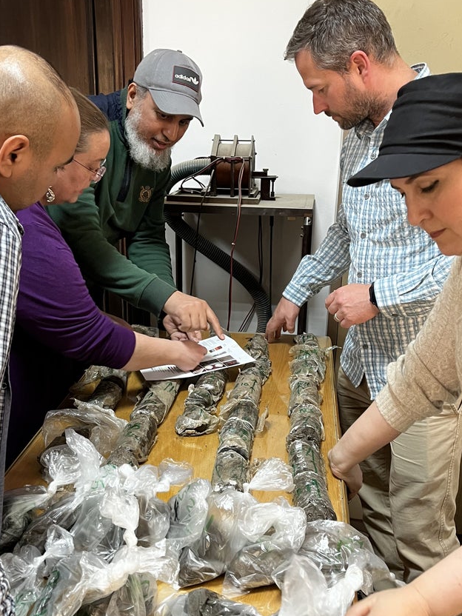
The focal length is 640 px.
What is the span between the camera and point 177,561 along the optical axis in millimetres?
1082

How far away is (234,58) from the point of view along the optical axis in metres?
2.84

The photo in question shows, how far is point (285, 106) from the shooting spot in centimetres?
286

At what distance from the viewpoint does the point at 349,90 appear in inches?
72.2

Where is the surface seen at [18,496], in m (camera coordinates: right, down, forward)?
(-0.42, 0.37, 1.24)

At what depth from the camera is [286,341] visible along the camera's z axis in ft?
7.58

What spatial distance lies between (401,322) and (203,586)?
3.27ft

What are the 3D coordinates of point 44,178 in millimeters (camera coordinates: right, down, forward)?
(-302, -210, 1028)

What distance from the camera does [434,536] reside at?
180 cm

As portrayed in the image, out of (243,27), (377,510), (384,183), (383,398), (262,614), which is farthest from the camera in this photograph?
(243,27)

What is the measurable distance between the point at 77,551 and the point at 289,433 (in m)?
0.66

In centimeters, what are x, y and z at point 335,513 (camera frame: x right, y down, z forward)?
(21, 41, 127)

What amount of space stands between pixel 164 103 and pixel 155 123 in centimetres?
7

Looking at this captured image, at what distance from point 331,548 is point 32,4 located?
2910 mm

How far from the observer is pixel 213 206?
104 inches

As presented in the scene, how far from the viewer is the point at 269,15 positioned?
2763mm

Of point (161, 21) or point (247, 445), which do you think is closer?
point (247, 445)

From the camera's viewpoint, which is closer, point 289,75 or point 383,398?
point 383,398

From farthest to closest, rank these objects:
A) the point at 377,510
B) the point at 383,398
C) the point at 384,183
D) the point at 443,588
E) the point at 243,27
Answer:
the point at 243,27 → the point at 377,510 → the point at 384,183 → the point at 383,398 → the point at 443,588

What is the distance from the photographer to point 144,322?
3.05 m

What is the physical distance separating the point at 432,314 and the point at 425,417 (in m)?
0.23

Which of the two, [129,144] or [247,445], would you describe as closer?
[247,445]

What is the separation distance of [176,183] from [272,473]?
5.71 ft
